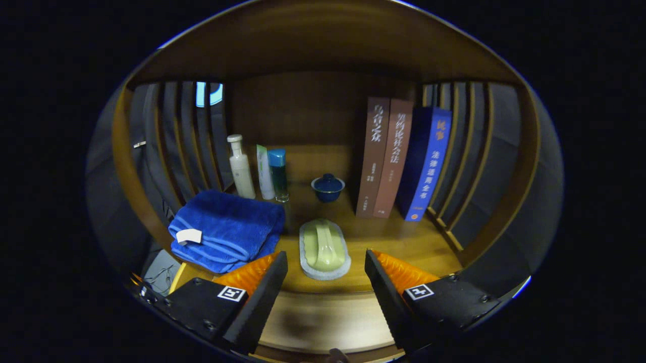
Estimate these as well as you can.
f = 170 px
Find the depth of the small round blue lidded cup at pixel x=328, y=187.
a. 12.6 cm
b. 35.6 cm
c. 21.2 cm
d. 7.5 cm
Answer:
b
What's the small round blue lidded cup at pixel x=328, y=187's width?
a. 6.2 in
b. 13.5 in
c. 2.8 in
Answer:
c
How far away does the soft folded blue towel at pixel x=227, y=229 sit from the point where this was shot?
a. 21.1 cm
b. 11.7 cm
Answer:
a
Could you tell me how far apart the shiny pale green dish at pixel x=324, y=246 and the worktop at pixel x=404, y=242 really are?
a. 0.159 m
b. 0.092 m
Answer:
a
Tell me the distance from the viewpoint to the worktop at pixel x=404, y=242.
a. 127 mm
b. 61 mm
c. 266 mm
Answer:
c
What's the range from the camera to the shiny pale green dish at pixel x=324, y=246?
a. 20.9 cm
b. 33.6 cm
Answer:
a
